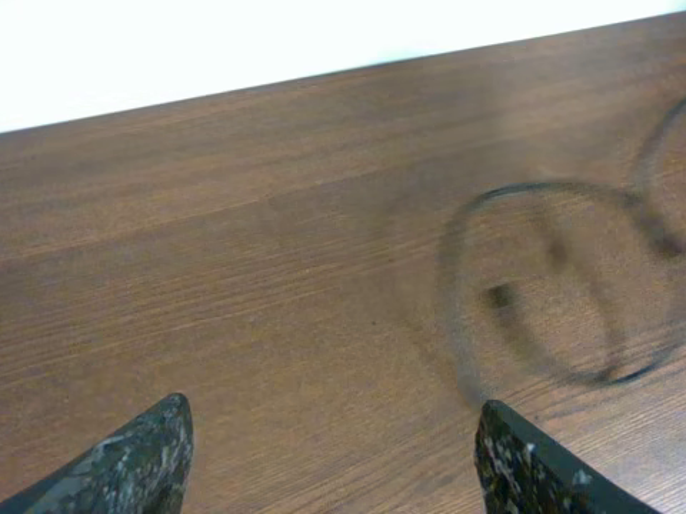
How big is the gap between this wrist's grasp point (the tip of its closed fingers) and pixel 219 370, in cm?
27.9

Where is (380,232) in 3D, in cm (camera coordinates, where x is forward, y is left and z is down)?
(42.9, -3.5, -2.3)

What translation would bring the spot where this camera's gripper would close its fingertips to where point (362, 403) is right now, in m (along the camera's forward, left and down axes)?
(0.255, -0.015, 0.077)

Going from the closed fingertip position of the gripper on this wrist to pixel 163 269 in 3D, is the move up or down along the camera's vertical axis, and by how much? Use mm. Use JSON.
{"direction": "up", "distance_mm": 24}

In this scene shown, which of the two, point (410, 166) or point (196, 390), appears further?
point (410, 166)

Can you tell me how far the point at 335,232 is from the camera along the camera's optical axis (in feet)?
1.393

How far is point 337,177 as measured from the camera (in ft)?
1.494

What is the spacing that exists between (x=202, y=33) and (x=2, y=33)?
15.8 cm

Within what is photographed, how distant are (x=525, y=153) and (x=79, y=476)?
0.512 metres

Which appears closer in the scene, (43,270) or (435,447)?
(435,447)

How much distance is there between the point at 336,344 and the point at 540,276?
0.654ft

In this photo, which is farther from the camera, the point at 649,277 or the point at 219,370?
the point at 649,277

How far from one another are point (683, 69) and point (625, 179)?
243 mm

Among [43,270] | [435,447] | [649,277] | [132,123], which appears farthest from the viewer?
[132,123]

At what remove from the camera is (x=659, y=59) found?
0.606m

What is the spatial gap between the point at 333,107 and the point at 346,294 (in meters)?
0.222

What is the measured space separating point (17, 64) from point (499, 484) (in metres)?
0.484

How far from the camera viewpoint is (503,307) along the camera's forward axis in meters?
0.402

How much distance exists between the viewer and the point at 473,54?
0.571 m

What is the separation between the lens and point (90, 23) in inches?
15.34

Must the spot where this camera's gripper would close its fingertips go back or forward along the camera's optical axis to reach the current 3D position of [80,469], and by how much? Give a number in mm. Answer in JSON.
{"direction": "back", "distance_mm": 32}

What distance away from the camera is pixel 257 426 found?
335 mm

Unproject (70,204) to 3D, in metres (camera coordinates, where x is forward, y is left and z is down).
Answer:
(0.412, 0.243, -0.047)

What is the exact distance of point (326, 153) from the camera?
1.541 ft

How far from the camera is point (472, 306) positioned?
15.75 inches

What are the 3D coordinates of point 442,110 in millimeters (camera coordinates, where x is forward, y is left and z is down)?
(517, -111, -163)

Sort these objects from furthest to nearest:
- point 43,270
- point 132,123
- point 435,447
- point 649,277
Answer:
point 132,123, point 649,277, point 43,270, point 435,447
